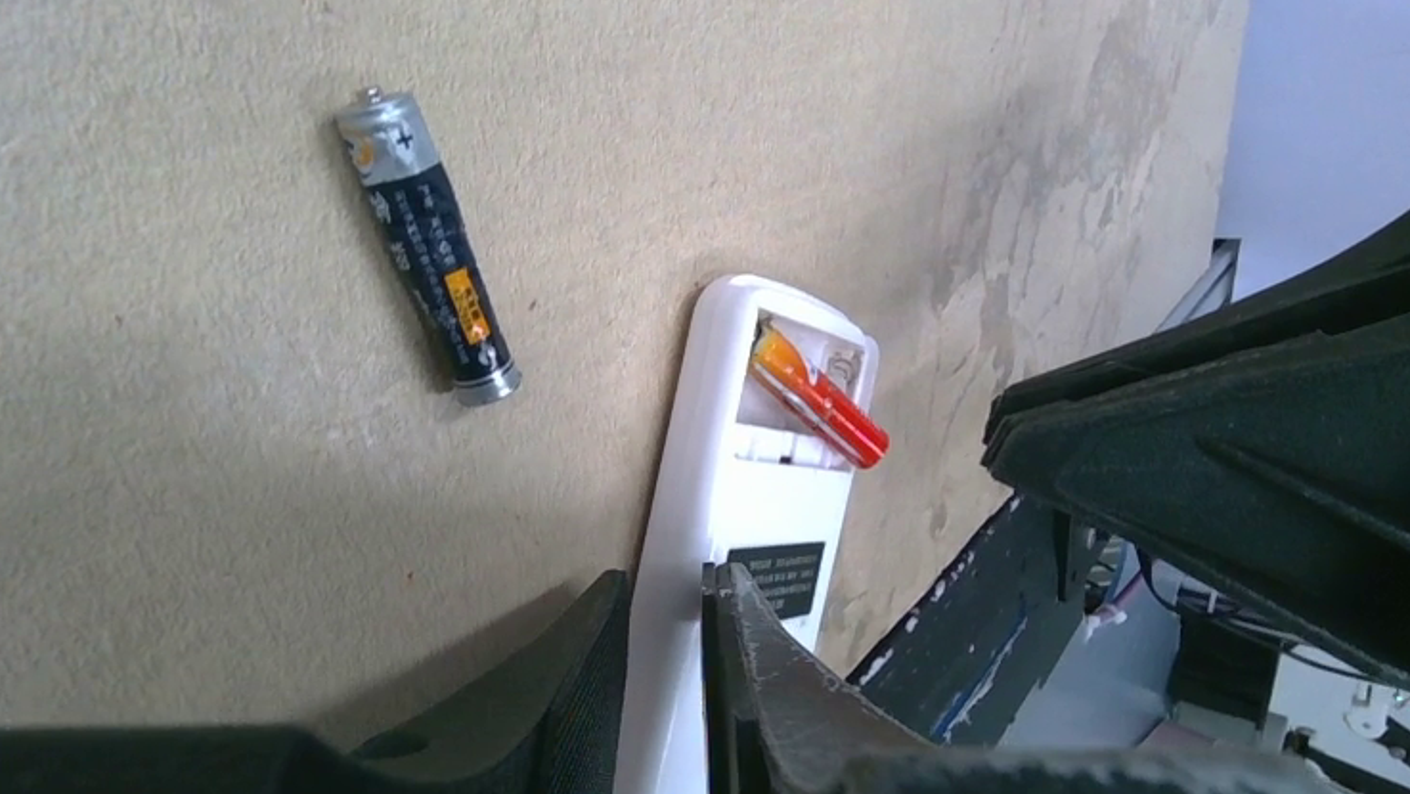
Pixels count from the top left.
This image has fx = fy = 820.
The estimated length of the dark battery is 4 centimetres.
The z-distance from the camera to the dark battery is 11 centimetres.
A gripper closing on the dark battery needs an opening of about 1 centimetre.
